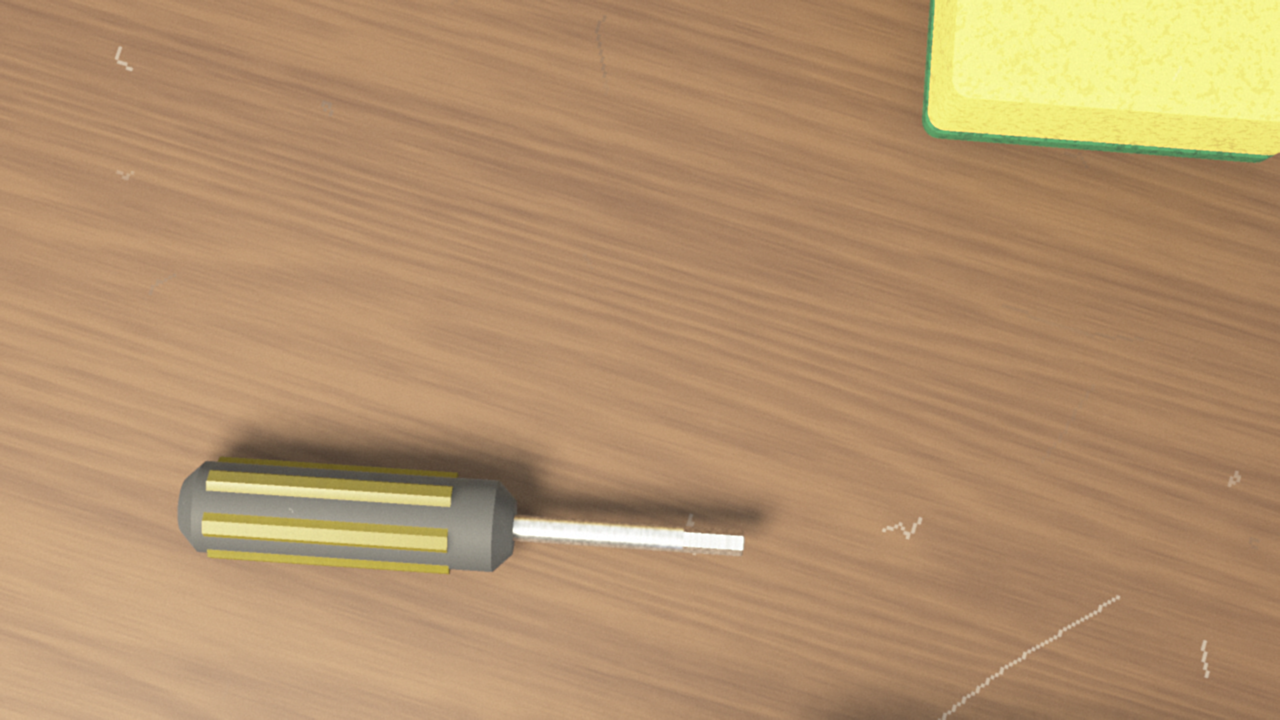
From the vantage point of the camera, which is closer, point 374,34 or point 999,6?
point 999,6

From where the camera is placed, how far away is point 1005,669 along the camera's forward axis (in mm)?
299

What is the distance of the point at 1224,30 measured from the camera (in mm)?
274

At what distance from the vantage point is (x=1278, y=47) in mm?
273

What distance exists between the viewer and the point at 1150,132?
0.29 m

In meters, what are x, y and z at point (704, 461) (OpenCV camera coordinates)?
(0.011, 0.017, 0.302)

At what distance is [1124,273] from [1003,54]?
52 mm

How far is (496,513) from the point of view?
28.6 cm

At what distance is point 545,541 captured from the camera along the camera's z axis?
0.29 m

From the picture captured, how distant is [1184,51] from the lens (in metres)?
0.27

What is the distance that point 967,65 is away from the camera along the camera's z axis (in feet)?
0.90

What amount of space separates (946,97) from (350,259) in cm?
10.3

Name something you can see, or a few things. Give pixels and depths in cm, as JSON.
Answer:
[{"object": "screwdriver", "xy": [391, 519], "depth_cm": 28.5}]

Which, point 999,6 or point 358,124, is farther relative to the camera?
point 358,124

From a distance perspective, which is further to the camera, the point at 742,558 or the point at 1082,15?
the point at 742,558

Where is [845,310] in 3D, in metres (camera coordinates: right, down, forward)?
(0.035, -0.008, 0.304)

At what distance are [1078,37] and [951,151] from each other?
3.8 centimetres

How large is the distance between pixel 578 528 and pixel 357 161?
74 mm
